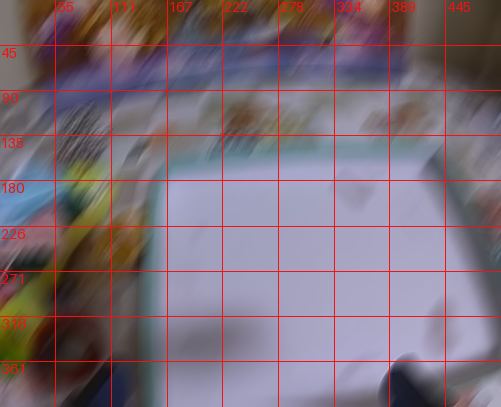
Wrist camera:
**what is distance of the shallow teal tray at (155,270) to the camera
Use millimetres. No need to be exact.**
219 mm

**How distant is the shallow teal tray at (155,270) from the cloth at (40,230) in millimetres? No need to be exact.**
108 mm

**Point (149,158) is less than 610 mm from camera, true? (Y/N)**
Y

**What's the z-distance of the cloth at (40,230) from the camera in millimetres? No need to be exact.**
211 mm

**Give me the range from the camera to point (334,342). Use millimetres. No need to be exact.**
197 mm

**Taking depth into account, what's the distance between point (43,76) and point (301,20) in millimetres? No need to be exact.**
408 mm

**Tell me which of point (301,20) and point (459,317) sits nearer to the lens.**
Point (459,317)

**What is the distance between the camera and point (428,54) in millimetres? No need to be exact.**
493 mm

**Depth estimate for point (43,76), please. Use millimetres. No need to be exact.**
393 mm

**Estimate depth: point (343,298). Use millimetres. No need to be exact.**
219 mm

